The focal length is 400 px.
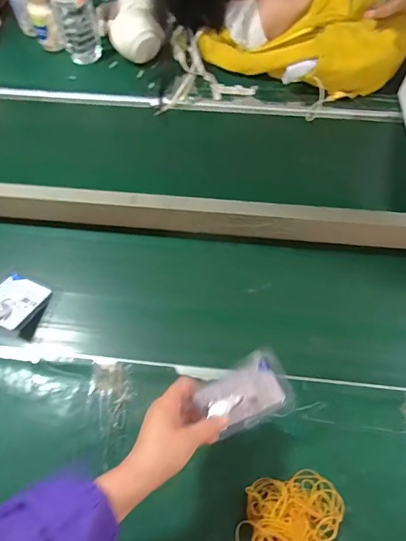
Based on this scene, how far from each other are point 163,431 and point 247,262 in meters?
0.327

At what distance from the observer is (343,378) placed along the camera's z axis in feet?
1.870

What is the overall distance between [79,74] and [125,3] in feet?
0.512

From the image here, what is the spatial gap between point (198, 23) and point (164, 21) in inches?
3.19

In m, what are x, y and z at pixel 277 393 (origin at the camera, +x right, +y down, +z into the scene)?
(0.087, 0.149, 0.454)

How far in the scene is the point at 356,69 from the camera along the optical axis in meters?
0.749

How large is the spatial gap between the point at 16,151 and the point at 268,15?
55.6cm

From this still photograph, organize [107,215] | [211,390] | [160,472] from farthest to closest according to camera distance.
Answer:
[107,215] > [211,390] > [160,472]

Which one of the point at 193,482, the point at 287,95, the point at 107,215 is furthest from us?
the point at 287,95

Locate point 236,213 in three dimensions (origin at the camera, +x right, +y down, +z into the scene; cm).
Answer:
(4.9, -7.9, 61.8)

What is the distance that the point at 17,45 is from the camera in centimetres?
89.9

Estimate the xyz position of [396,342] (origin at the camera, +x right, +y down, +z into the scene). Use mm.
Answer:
(287, 112, 591)

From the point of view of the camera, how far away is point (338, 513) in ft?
1.509

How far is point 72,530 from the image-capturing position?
1.007 ft

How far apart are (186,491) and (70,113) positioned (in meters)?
0.768

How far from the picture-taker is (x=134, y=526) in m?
0.469

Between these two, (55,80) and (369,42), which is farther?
(55,80)

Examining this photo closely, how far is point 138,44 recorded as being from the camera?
0.794 metres

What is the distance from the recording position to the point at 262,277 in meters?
0.624

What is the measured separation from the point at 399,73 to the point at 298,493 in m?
0.780

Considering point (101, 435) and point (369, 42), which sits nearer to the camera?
point (101, 435)

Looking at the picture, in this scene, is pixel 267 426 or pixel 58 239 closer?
pixel 267 426

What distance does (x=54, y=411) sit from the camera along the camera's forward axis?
530 mm
